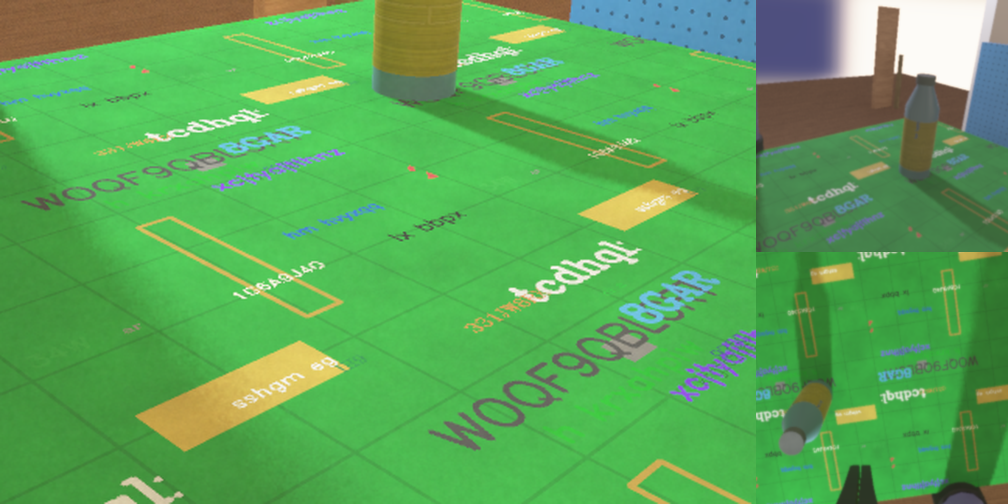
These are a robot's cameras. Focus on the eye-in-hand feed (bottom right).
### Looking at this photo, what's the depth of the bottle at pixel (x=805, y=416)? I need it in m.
Roughly 0.437 m

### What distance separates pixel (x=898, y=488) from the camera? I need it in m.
Roughly 0.617 m

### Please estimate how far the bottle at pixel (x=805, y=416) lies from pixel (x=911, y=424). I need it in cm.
Roughly 21.1 cm

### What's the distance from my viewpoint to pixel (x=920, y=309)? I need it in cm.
Roughly 52.3 cm

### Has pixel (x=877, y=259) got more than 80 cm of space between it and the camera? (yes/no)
No

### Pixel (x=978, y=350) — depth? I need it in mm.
Roughly 544 mm

